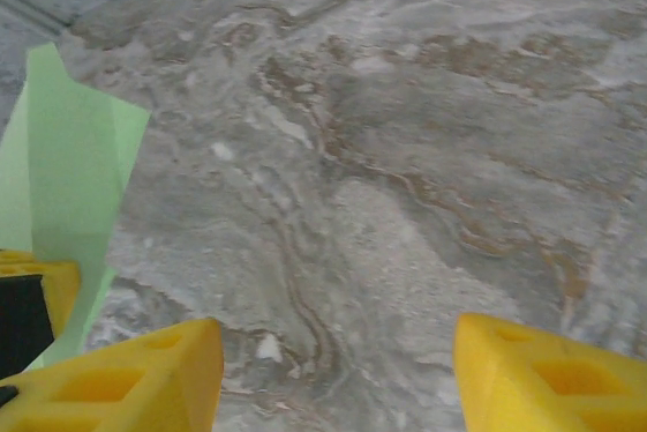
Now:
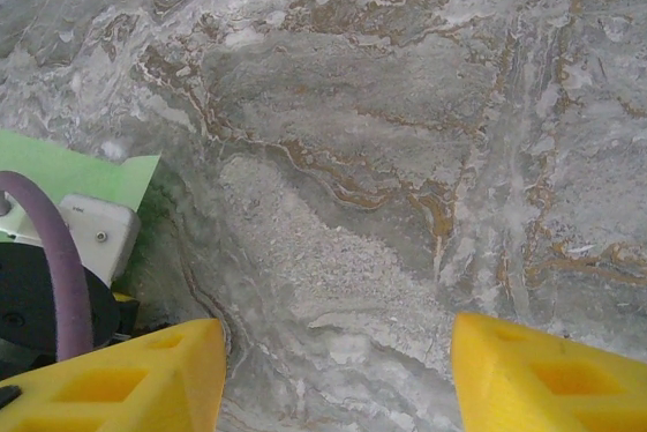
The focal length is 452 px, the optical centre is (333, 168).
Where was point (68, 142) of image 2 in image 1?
[177, 136]
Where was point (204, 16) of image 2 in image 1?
[331, 38]
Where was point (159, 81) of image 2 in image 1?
[278, 93]
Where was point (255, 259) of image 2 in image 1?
[364, 284]
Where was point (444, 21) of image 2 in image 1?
[595, 81]
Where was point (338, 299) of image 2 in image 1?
[451, 340]
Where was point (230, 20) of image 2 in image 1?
[358, 45]
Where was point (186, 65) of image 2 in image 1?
[307, 82]
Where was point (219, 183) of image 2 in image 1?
[333, 202]
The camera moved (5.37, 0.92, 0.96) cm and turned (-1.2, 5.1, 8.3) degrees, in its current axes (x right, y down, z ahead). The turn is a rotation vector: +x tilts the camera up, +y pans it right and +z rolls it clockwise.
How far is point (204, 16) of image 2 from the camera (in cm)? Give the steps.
Same point in image 1: (331, 38)
Lens distortion: small
Without the rotation = (331, 38) rotated by (1.2, -5.1, -8.3) degrees = (271, 31)
Parallax in x = 271 - 204 = 67 px
Pixels from centre = 271 - 333 = -62 px
Depth = (focal length × move right - pixels from centre × move ahead) / parallax = (452 × 5.37 - (-62) × 0.96) / 67 = (2427.24 - (-59.52)) / 67 = 2486.76 / 67 = 37.1 cm
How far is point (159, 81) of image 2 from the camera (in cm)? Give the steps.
Same point in image 1: (278, 93)
Lens distortion: small
Without the rotation = (278, 93) rotated by (1.2, -5.1, -8.3) degrees = (225, 94)
Parallax in x = 225 - 159 = 66 px
Pixels from centre = 225 - 333 = -108 px
Depth = (focal length × move right - pixels from centre × move ahead) / parallax = (452 × 5.37 - (-108) × 0.96) / 66 = (2427.24 - (-103.68)) / 66 = 2530.92 / 66 = 38.3 cm
